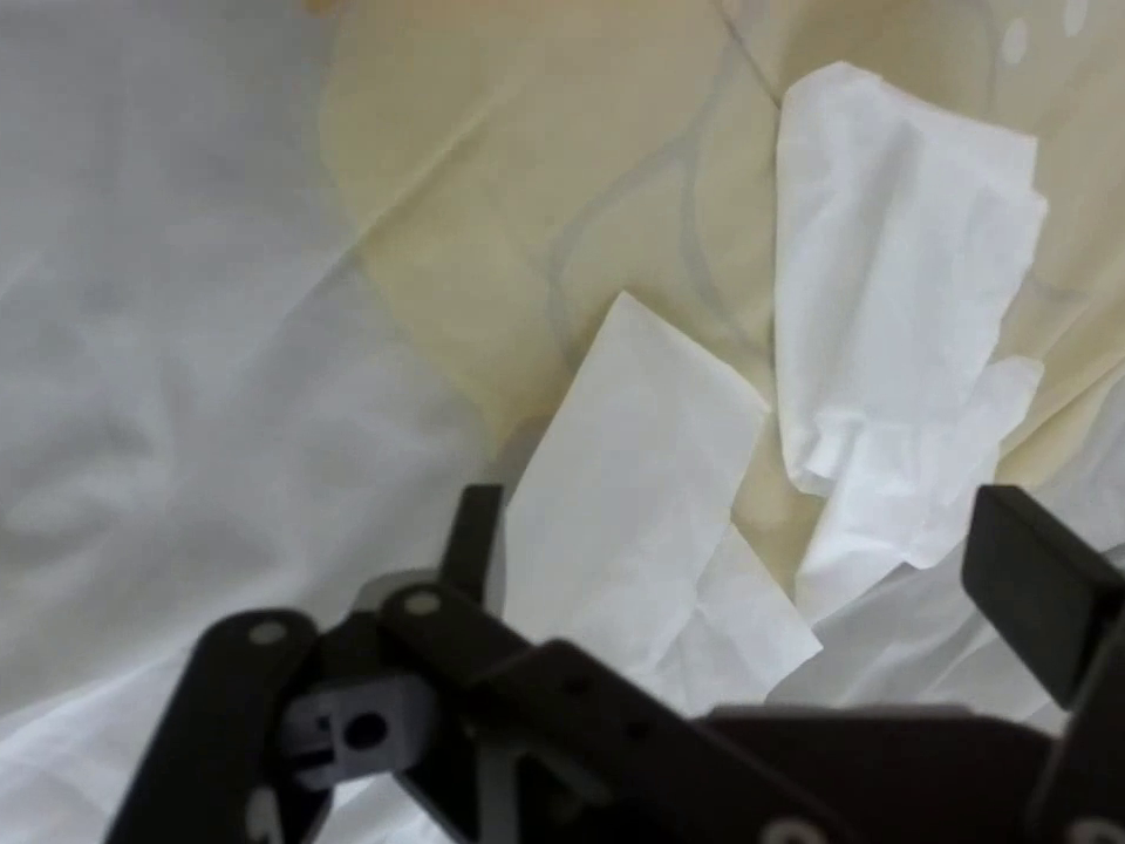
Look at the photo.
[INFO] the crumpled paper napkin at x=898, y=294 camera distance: 23.2 cm
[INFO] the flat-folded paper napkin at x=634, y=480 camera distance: 23.6 cm
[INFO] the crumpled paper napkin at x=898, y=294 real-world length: 13.7 cm
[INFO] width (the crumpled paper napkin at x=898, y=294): 6.0 cm
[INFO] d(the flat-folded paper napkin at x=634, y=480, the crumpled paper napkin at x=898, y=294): 8.7 cm
